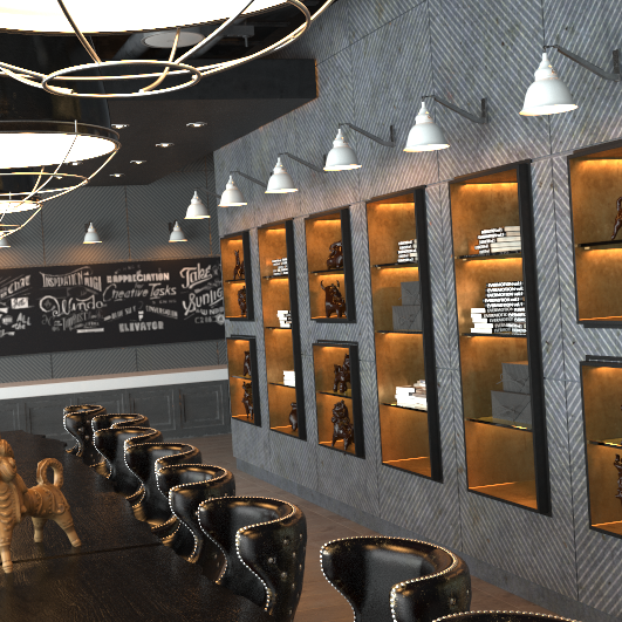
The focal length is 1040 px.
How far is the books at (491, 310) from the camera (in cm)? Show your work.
Endpoints: (470, 309), (513, 307)
True size ~ 24.3 cm
Apparent size = sqrt((513 - 470)**2 + (309 - 307)**2) = 43 px
Depth = focal length * true size / apparent size = 1040 * 24.3 / 43 = 587.7 cm
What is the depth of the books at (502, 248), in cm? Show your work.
Endpoints: (478, 248), (521, 247)
True size ~ 24.4 cm
Apparent size = sqrt((521 - 478)**2 + (248 - 247)**2) = 43 px
Depth = focal length * true size / apparent size = 1040 * 24.4 / 43 = 590.1 cm
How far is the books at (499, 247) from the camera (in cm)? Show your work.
Endpoints: (476, 247), (521, 244)
True size ~ 25.1 cm
Apparent size = sqrt((521 - 476)**2 + (247 - 244)**2) = 45 px
Depth = focal length * true size / apparent size = 1040 * 25.1 / 45 = 580.1 cm
